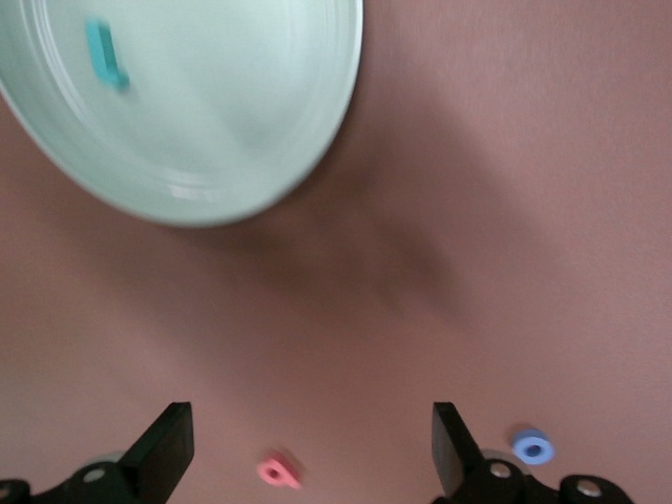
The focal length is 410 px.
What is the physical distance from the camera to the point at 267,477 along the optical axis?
323mm

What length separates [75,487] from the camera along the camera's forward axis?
0.10m

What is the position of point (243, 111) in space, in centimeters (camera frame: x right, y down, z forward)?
(-5.1, -7.7, 21.7)

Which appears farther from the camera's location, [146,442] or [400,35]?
[400,35]

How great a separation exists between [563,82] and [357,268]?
0.14m

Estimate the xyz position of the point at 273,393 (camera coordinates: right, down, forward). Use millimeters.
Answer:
(-48, 100, 298)

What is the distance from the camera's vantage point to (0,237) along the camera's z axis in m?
0.29

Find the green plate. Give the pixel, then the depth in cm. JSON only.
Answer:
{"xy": [211, 126], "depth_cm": 22.3}

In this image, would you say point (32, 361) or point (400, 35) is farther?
point (32, 361)

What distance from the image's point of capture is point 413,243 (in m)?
0.23

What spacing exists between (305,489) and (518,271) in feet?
0.81

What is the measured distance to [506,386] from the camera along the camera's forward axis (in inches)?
10.28

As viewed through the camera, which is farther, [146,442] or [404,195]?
[404,195]

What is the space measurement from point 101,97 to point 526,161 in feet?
0.76

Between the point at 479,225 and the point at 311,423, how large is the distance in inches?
7.47

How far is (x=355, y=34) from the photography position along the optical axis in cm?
17.8

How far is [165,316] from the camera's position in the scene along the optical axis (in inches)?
11.32

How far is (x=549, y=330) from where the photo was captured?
24.0 cm
